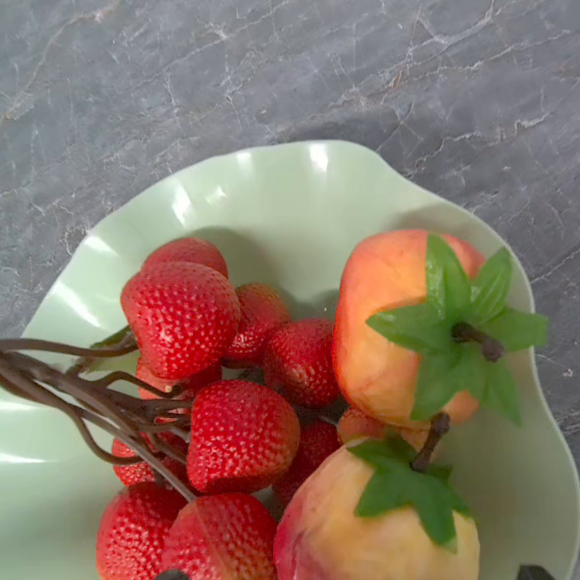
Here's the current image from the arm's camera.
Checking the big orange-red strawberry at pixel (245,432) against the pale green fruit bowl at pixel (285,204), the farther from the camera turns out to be the pale green fruit bowl.
